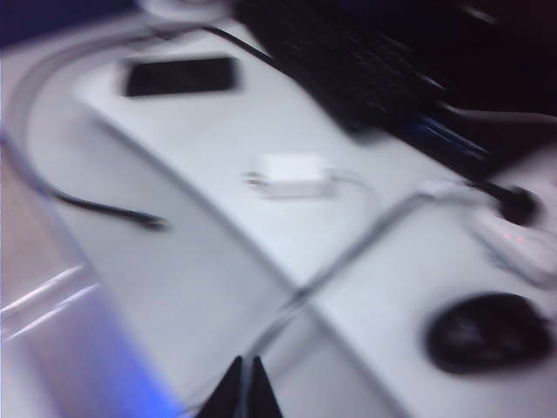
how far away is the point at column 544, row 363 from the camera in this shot 0.324 m
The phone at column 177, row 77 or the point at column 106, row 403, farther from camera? the phone at column 177, row 77
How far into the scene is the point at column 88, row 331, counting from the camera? 0.385 m
